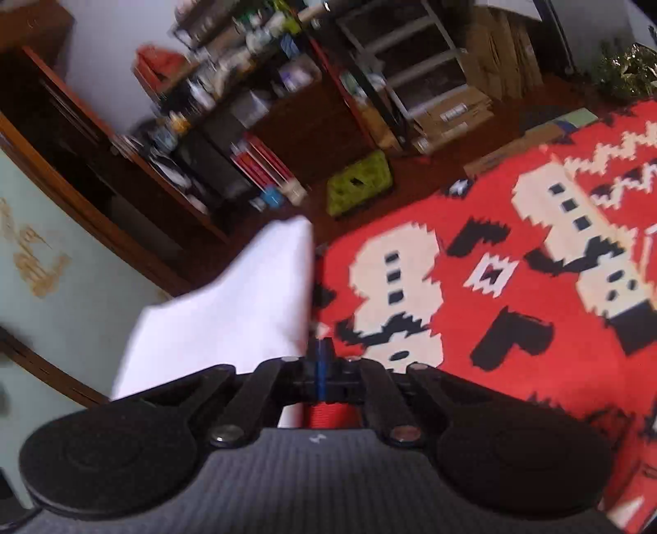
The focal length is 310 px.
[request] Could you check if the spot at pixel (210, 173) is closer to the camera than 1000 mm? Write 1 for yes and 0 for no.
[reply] 0
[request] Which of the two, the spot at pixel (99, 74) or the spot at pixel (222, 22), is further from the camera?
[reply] The spot at pixel (99, 74)
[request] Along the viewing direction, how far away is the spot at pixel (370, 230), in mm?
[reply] 203 mm
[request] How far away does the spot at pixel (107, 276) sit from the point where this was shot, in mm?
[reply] 1235 mm
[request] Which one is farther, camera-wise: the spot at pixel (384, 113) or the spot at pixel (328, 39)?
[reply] The spot at pixel (384, 113)
